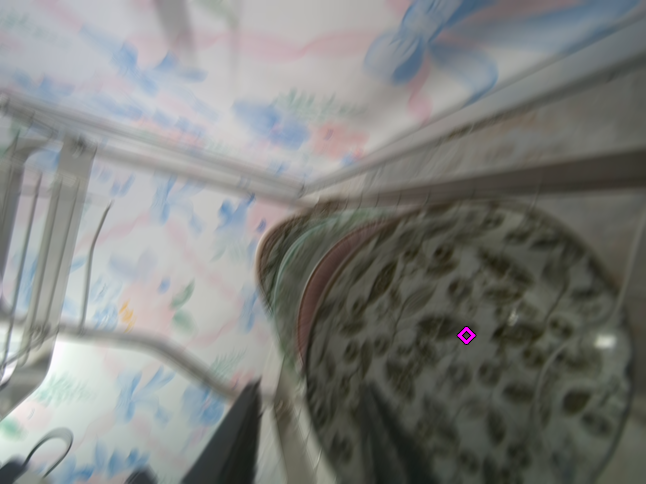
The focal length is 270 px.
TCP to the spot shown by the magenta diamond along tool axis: 1.6 inches.
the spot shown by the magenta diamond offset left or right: Right 3.2 inches.
